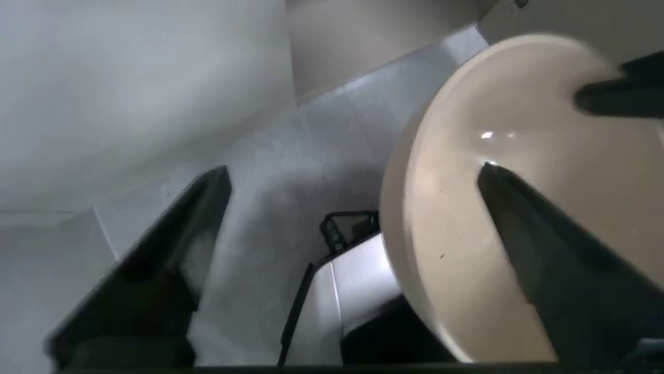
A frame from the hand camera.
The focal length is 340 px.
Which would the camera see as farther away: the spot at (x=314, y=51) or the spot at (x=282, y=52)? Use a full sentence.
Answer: Of the spot at (x=314, y=51) and the spot at (x=282, y=52), the more distant from the viewpoint is the spot at (x=314, y=51).
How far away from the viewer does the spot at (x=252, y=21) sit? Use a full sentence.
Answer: The distance between the lens and the spot at (x=252, y=21) is 301 mm.
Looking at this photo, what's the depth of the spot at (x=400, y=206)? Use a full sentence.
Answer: The range from the camera to the spot at (x=400, y=206) is 129 mm.
